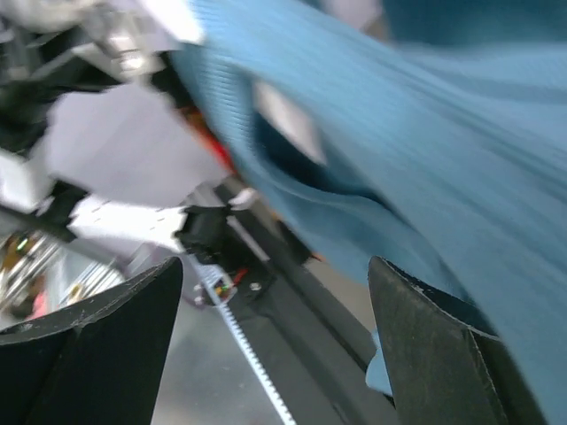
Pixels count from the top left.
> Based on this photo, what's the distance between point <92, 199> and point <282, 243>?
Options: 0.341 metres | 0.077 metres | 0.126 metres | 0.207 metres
0.341 metres
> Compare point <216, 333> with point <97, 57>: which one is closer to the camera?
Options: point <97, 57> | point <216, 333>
point <97, 57>
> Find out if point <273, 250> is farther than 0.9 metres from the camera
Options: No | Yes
No
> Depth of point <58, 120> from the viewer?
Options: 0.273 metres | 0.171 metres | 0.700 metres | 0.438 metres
0.700 metres
